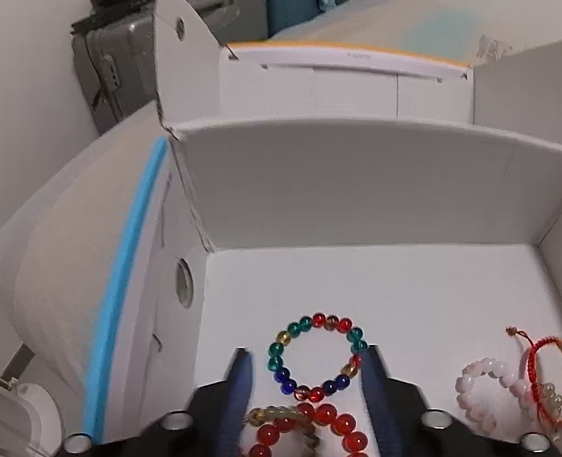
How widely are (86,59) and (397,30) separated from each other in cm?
76.4

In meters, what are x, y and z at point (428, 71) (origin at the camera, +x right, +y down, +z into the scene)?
(0.191, -0.219, 0.391)

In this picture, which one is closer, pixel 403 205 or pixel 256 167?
pixel 256 167

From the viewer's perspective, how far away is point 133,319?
133 mm

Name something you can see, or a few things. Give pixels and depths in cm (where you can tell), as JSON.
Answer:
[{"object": "multicolour bead bracelet", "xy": [316, 354]}, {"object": "white cardboard box", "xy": [363, 191], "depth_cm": 23.7}]

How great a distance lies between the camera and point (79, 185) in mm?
353

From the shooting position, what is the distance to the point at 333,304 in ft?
0.807

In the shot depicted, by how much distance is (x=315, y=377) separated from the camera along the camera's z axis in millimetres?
209

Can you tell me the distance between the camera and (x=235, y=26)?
714 mm

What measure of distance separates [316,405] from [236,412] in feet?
0.420

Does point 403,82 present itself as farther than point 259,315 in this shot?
Yes

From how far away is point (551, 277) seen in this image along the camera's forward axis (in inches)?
9.84

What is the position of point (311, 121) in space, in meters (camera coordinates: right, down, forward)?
(0.017, -0.065, 0.197)

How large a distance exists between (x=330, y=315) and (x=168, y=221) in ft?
0.418

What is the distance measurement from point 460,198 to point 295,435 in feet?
0.692

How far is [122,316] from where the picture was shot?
12.6 centimetres

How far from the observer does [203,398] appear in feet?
0.278

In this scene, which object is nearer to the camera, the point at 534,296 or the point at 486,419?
the point at 486,419
